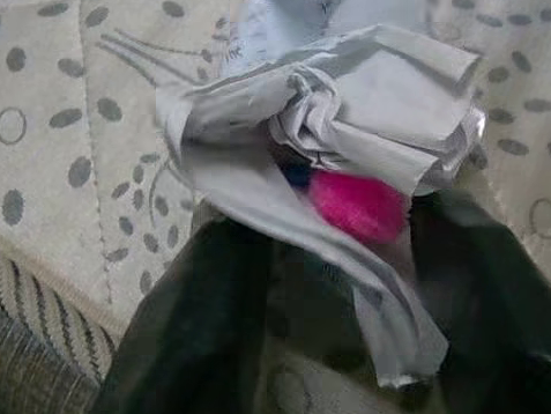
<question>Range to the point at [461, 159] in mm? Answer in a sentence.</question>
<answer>The range from the camera to the point at [461, 159] is 93mm.</answer>
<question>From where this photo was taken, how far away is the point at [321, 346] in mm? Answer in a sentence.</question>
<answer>In camera coordinates, the point at [321, 346] has a depth of 86mm.</answer>
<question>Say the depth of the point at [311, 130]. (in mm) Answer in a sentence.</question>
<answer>The distance between the camera and the point at [311, 130] comes out to 83mm.</answer>
